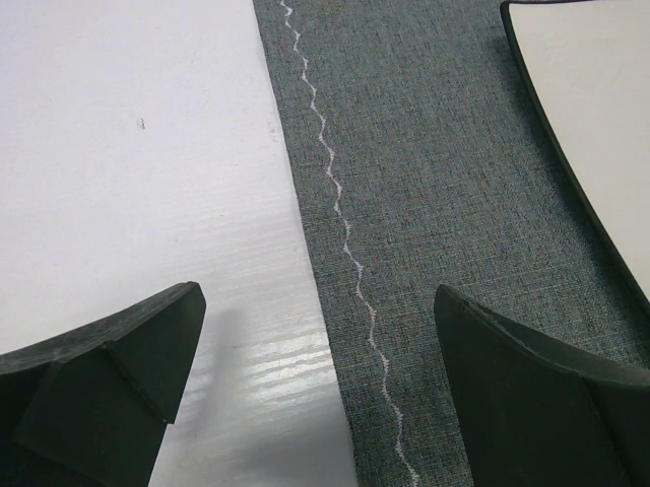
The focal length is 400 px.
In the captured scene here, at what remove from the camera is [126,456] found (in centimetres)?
9.7

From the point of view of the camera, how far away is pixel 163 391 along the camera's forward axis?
4.63 inches

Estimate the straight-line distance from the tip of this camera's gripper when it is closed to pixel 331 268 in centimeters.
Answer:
3.8

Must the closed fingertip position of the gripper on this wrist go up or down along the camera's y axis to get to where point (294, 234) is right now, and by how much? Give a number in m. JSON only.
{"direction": "up", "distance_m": 0.022}

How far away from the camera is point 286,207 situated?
198 mm

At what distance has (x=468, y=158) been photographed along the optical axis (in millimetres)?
208

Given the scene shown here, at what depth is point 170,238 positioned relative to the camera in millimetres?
192

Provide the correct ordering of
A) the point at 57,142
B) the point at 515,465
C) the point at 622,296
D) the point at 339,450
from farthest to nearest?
the point at 57,142, the point at 622,296, the point at 339,450, the point at 515,465

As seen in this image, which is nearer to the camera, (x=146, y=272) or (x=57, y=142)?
(x=146, y=272)

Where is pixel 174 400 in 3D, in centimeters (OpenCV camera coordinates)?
(-4.9, 4.9, 12.5)

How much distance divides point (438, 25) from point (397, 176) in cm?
11.2

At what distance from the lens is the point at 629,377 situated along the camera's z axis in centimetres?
6.5

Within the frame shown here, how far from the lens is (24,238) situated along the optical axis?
192 millimetres

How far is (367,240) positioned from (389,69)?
0.357ft

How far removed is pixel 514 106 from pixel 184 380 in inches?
8.49

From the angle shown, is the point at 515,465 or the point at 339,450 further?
the point at 339,450

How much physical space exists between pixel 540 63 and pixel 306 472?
0.23 metres

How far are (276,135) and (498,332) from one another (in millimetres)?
159

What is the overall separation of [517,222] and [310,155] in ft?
0.36

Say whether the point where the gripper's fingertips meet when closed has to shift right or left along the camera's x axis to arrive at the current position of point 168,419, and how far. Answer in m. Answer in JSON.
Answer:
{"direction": "left", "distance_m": 0.045}

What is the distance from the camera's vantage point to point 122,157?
0.21 m

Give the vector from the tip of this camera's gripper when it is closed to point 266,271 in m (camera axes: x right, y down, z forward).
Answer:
(-0.025, -0.005, 0.037)

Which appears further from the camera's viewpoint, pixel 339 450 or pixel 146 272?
pixel 146 272

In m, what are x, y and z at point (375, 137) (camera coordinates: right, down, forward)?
(0.025, -0.059, 0.213)

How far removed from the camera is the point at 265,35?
0.24m

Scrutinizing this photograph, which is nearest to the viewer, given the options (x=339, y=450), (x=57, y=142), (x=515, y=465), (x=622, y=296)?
(x=515, y=465)

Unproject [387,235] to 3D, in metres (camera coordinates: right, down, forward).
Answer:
(0.028, -0.006, 0.192)
